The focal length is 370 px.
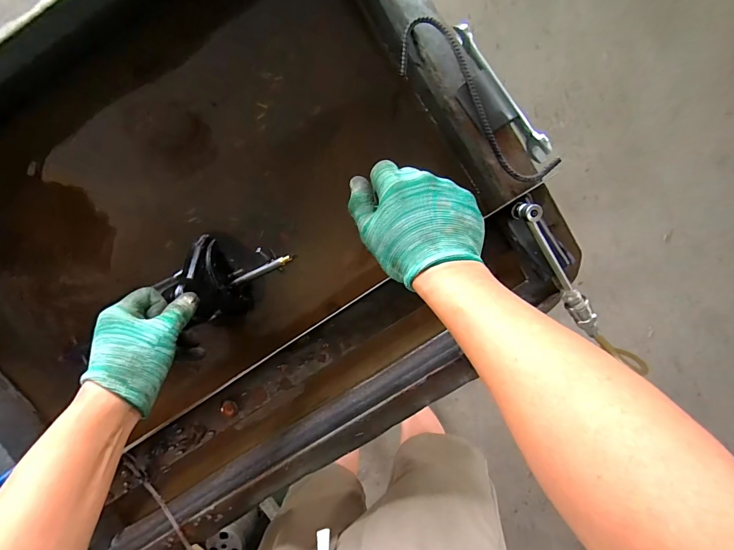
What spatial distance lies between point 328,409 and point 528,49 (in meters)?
1.146

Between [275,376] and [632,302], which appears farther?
[632,302]

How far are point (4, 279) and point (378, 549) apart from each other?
2.305 feet

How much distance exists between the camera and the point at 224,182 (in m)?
0.579

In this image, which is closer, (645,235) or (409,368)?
(409,368)

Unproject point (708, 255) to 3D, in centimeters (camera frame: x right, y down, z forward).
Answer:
(105.5, -5.9, 113.5)

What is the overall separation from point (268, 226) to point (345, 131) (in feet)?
0.618

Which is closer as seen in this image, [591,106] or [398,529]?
[398,529]

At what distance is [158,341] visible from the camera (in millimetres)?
359

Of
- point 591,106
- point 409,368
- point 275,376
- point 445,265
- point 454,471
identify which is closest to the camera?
point 445,265

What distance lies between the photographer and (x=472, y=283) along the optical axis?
283mm

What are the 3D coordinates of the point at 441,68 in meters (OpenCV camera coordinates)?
(0.078, -0.215, 0.383)

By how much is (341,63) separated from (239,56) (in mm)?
147

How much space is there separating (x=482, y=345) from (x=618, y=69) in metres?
1.212

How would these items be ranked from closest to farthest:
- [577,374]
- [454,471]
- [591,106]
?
[577,374] → [454,471] → [591,106]

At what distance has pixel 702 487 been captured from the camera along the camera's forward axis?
0.503 feet

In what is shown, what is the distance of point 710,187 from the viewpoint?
3.637 feet

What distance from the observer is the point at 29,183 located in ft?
2.065

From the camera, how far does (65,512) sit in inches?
10.85

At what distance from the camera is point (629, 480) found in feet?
0.548

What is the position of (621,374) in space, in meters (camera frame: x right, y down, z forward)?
(0.143, 0.056, 0.207)

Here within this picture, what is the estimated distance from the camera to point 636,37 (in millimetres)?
1011

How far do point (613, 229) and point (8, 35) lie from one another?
1.381m
